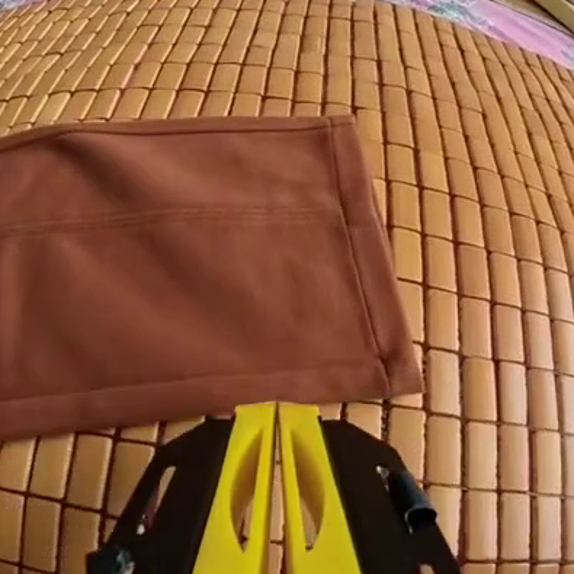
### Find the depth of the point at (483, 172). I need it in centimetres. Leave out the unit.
34.5

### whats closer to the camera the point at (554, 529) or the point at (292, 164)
point at (554, 529)

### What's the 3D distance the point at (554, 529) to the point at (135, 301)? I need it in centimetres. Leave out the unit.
31.7

